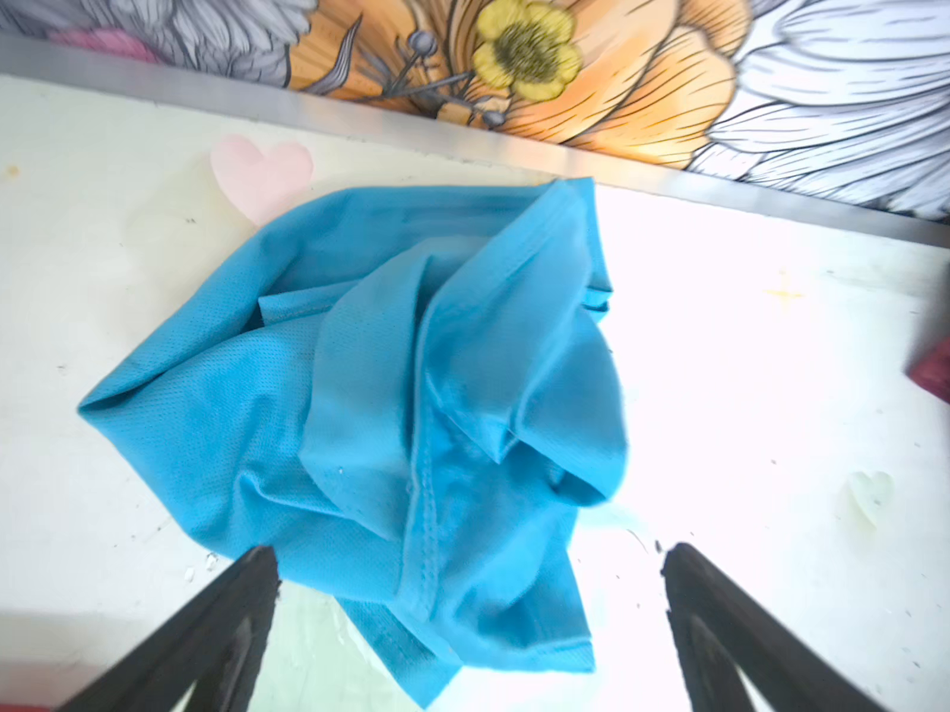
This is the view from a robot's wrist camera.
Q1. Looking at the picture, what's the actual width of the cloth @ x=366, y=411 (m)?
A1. Roughly 0.187 meters.

